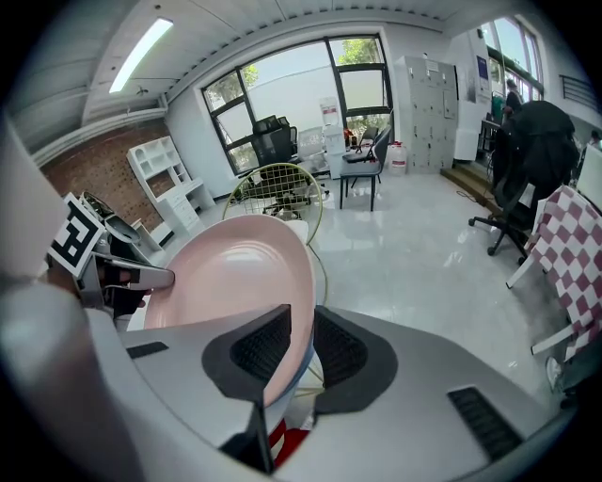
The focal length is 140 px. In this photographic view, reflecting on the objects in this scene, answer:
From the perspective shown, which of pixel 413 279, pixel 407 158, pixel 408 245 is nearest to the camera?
pixel 413 279

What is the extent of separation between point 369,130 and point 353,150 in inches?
20.41

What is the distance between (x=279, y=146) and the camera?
1458 mm

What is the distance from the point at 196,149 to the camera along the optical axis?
2.415 metres

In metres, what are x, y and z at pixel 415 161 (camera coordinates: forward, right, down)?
(1.739, 1.754, -1.157)

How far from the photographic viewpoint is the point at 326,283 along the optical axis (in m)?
0.916

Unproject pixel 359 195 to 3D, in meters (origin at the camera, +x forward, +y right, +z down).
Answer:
(1.700, 0.719, -0.508)

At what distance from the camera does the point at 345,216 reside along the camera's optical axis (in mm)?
1441

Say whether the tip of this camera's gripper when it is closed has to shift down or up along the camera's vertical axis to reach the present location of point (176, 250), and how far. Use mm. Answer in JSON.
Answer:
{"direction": "down", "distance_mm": 195}

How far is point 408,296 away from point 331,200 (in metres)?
1.338

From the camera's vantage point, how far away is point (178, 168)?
2376mm

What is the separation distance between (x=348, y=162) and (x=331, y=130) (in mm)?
575

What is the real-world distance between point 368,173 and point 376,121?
1921mm

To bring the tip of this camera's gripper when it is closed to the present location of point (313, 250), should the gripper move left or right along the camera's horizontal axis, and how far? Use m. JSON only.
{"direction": "right", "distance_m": 0.097}

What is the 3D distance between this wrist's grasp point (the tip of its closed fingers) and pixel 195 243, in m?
0.163

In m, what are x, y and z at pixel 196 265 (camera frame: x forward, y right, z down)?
(0.168, -0.147, 0.042)

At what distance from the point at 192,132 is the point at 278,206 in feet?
9.234

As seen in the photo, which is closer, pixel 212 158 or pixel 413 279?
pixel 413 279

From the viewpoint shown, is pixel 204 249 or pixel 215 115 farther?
pixel 215 115

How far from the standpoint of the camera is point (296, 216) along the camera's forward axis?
5.100 ft

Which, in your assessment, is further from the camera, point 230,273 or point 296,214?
point 296,214

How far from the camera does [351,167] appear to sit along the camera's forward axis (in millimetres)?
1362

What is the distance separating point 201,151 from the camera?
2.456 metres

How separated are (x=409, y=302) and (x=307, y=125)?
2933mm

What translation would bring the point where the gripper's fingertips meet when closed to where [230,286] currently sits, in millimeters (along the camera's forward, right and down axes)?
(46, -78, 7)

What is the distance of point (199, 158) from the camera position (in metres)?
2.554

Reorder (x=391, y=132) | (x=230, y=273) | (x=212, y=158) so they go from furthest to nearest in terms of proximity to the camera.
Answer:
(x=212, y=158)
(x=391, y=132)
(x=230, y=273)
